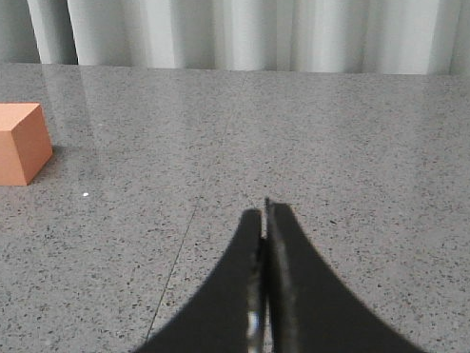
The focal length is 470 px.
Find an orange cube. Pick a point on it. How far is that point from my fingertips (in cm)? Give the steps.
Where the fingertips would meet: pixel (270, 242), depth ≈ 11.7 cm
Orange cube: pixel (5, 147), depth ≈ 44.0 cm
Ahead = object depth − fingertip depth = 44.0 − 11.7 = 32.3 cm
Right of the fingertips ≈ -23.9 cm
Down from the fingertips ≈ 0.0 cm
Distance = √(ahead² + right² + down²) = √(32.3² + (-23.9)² + 0.0²) = 40.2 cm
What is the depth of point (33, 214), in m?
0.42
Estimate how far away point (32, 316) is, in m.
0.32
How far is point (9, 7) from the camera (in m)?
0.76
